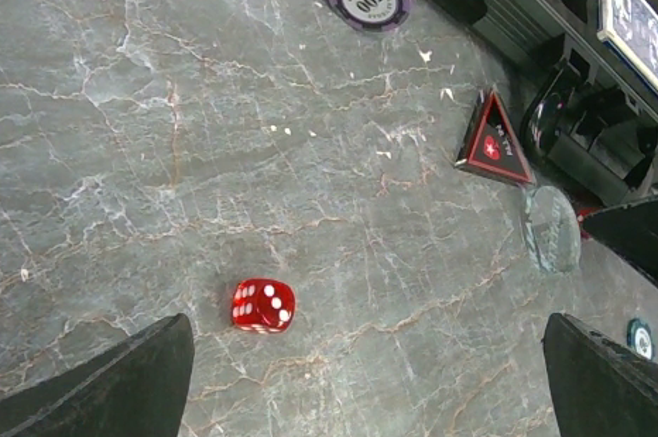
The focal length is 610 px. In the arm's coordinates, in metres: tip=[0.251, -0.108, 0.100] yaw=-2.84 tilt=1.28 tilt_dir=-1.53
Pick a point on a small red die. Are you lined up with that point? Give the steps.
Small red die: pixel (263, 298)
Going straight down, the gripper lands at: (195, 364)
Error right in the image ≈ 0.017 m
Error up in the image ≈ 0.024 m
Image right, in the arm's axes = (cos(yaw), sin(yaw)) = (cos(-2.84), sin(-2.84)) = (-0.955, -0.297)
Image up, in the arm's axes = (-sin(yaw), cos(yaw)) = (0.297, -0.955)
Move = error right * image right + error up * image up = 0.017 * (-0.955, -0.297) + 0.024 * (0.297, -0.955) = (-0.009, -0.028) m
Target = tip + move = (0.251, -0.108) + (-0.009, -0.028) = (0.242, -0.136) m
Length of the move = sqrt((-0.009)^2 + (-0.028)^2) = 0.029 m
Lined up (within 0.02 m)? 0.029 >= 0.02, so no
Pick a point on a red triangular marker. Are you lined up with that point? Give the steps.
Red triangular marker: pixel (492, 157)
Going straight down, the gripper lands at: (195, 364)
Error right in the image ≈ 0.170 m
Error up in the image ≈ 0.132 m
Image right, in the arm's axes = (cos(yaw), sin(yaw)) = (cos(-2.84), sin(-2.84)) = (-0.955, -0.297)
Image up, in the arm's axes = (-sin(yaw), cos(yaw)) = (0.297, -0.955)
Move = error right * image right + error up * image up = 0.170 * (-0.955, -0.297) + 0.132 * (0.297, -0.955) = (-0.123, -0.177) m
Target = tip + move = (0.251, -0.108) + (-0.123, -0.177) = (0.128, -0.285) m
Length of the move = sqrt((-0.123)^2 + (-0.177)^2) = 0.216 m
Lined up (within 0.02 m)? 0.216 >= 0.02, so no
